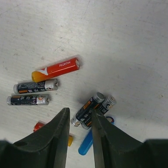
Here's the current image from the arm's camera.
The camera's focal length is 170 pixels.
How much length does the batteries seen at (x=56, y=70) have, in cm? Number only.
4.4
